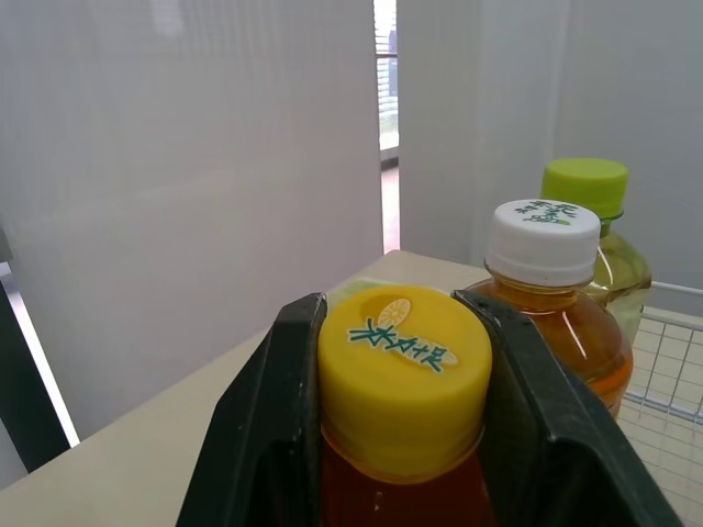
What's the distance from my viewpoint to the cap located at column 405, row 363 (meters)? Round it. 0.07 meters
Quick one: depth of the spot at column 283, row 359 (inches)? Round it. 3 inches
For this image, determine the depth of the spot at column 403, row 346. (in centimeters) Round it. 7 centimeters
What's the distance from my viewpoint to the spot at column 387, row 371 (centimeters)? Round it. 7 centimeters
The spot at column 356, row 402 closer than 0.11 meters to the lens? yes
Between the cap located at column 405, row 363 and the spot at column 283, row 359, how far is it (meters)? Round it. 0.02 meters
